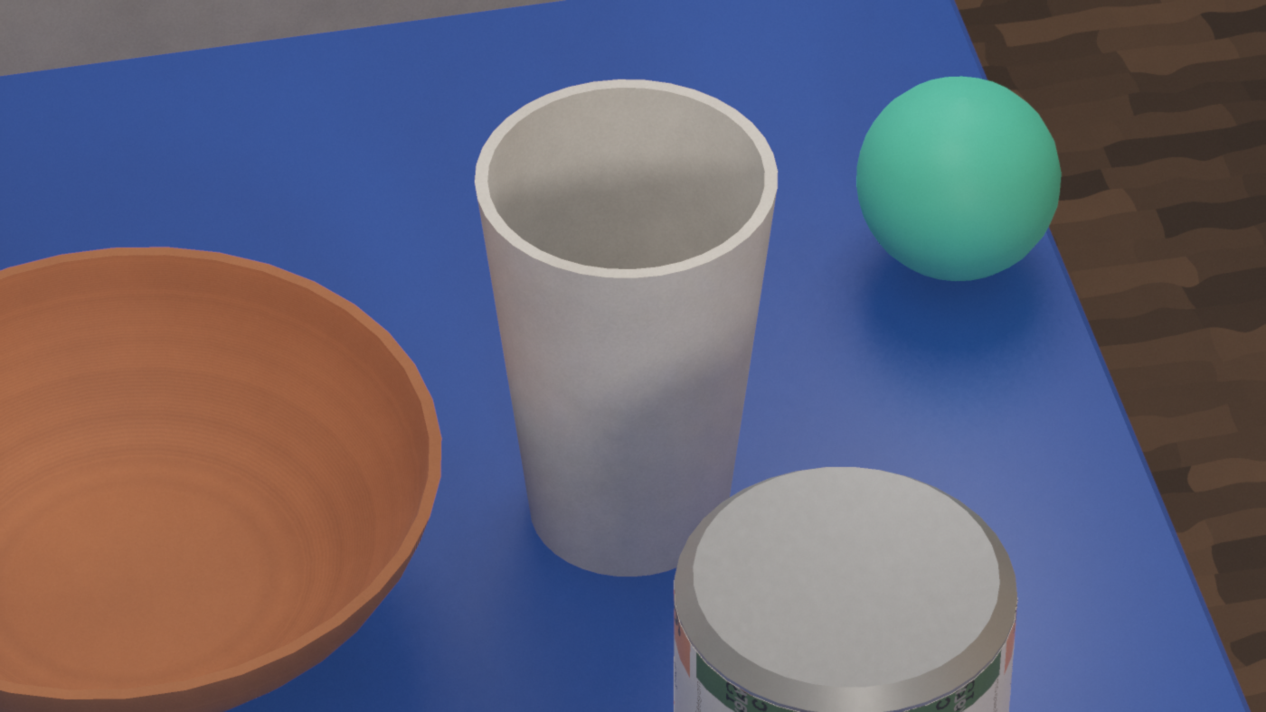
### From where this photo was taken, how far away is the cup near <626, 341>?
106.0 centimeters

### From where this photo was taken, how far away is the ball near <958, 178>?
116.8 centimeters

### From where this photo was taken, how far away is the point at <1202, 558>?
215.5 centimeters

